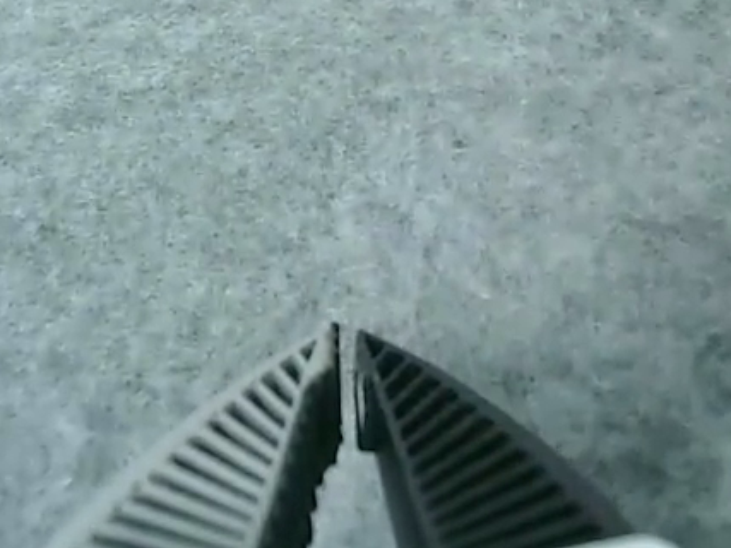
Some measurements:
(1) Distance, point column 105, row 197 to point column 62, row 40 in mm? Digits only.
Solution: 66
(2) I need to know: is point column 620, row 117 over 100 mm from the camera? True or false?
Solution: True
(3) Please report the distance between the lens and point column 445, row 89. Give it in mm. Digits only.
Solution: 221
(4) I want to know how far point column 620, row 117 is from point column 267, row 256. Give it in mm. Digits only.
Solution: 103
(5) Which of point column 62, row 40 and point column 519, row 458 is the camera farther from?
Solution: point column 62, row 40
